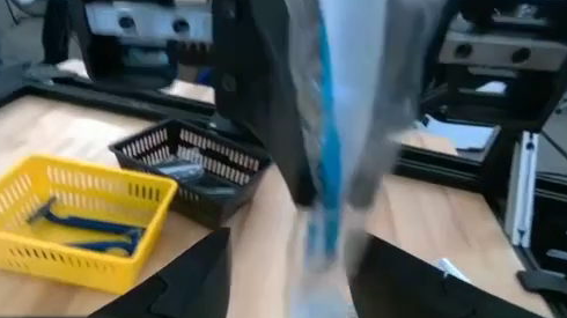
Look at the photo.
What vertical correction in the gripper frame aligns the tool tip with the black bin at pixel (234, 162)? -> 0.080 m down
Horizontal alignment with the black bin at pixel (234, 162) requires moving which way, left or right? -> Left
